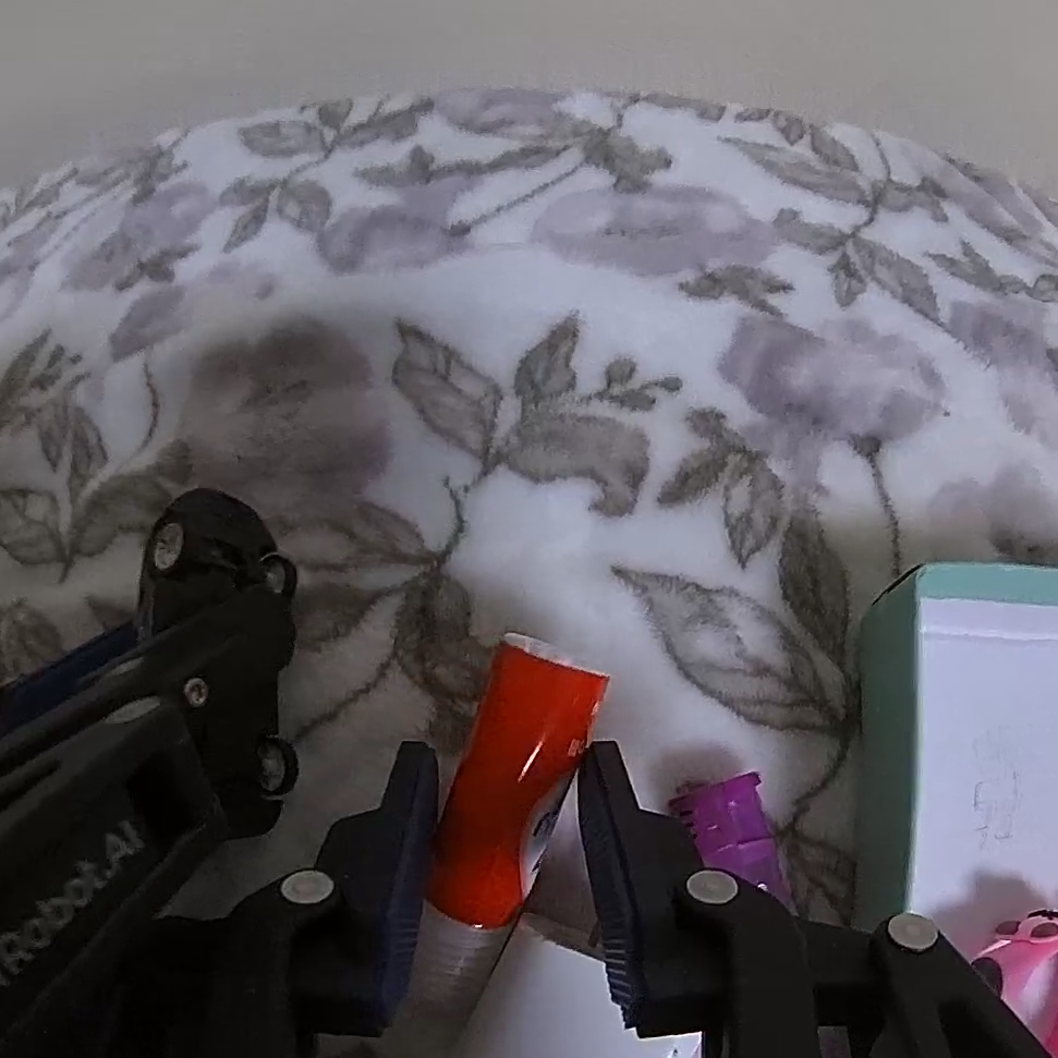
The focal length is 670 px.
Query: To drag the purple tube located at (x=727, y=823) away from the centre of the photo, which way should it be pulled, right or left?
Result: right
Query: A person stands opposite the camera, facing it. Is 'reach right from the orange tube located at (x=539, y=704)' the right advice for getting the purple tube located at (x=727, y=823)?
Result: no
